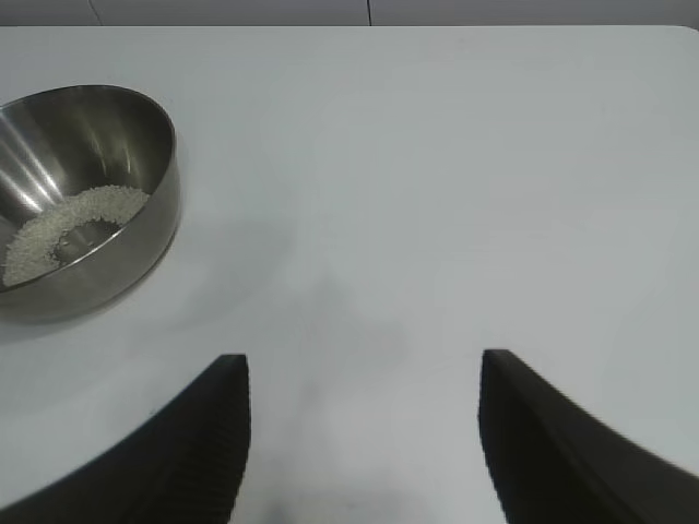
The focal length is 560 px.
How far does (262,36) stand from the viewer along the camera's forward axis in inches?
23.21

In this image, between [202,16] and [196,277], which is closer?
[196,277]

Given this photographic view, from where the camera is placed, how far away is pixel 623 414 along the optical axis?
0.290 meters

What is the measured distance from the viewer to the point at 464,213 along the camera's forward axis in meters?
0.394

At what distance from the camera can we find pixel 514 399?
0.098 metres

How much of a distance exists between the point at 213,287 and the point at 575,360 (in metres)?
0.222

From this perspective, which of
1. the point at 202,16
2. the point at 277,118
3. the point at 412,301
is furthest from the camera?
the point at 202,16

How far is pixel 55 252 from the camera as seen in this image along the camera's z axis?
39.8 cm

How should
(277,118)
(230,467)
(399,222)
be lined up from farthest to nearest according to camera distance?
(277,118)
(399,222)
(230,467)

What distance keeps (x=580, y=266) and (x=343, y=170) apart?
18.5 centimetres

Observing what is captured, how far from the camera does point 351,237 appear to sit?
386 millimetres

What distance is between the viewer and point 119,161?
0.433m

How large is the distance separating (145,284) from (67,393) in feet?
0.266

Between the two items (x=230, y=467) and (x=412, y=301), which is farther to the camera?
(x=412, y=301)

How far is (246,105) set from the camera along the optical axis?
1.652 ft

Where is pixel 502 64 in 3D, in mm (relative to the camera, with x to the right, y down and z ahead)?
(139, -171, 522)

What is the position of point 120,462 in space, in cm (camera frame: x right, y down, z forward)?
(-3.2, 2.9, 7.8)

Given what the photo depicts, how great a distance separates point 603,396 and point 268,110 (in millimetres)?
350

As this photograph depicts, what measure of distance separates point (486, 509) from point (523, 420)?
0.638 feet

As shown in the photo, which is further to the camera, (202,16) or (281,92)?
(202,16)

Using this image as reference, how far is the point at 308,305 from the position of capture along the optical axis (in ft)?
1.143

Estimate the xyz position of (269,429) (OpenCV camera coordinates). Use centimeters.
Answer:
(-4.4, 9.5, 29.6)

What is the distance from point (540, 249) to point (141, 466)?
1.079 ft
